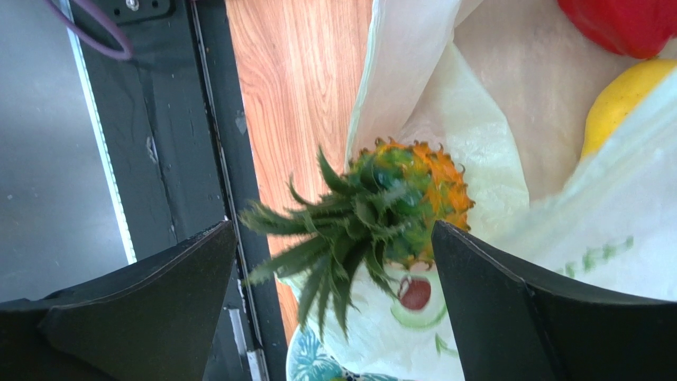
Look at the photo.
Q1. which one closer to camera, the surface at (82, 21) or the surface at (521, 32)? Tell me briefly.
A1. The nearer one is the surface at (521, 32).

Q2. How far back from the lens is the yellow fruit located at (620, 95)? Tell me briefly.
A2. Somewhere near 25.5 cm.

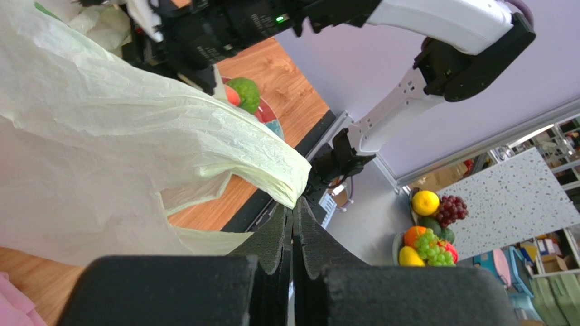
Q3. which one closer to camera, the surface at (350, 198) or the surface at (536, 287)? Tell me briefly.
A3. The nearer one is the surface at (350, 198).

Q4. How far back from the lens is the surface at (333, 254)? Tell me briefly.
A4. Somewhere near 7.9 cm.

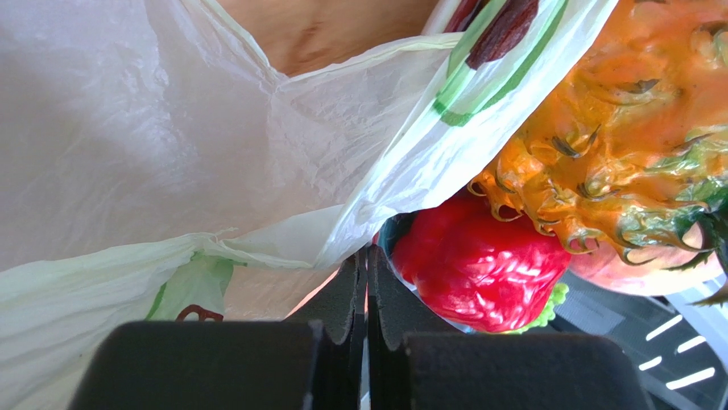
Q5. which one closer to camera, the pale plastic bag located at (172, 128) or the red pepper-like fruit located at (479, 269)? Tell me briefly.
A5. The nearer one is the pale plastic bag.

Q6. How far back from the lens is the surface at (666, 150)? Tell me briefly.
A6. Somewhere near 8.3 cm.

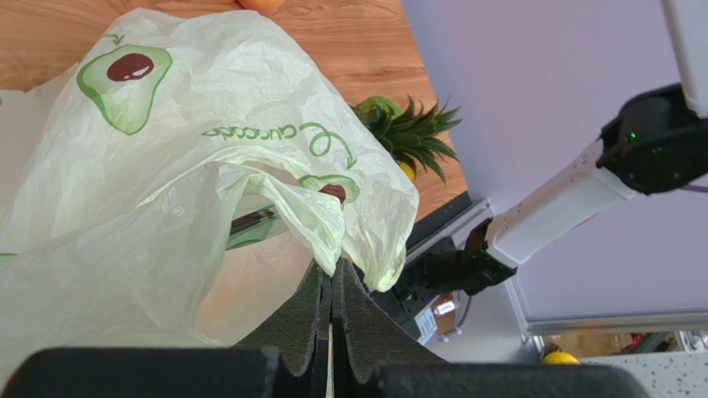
Q7. which one closer to camera, the surface at (678, 160) or the surface at (686, 281)? Tell me briefly.
A7. The nearer one is the surface at (678, 160).

Q8. How far back from the lens is the surface at (213, 4)? Tell me briefly.
A8. Somewhere near 53.1 cm.

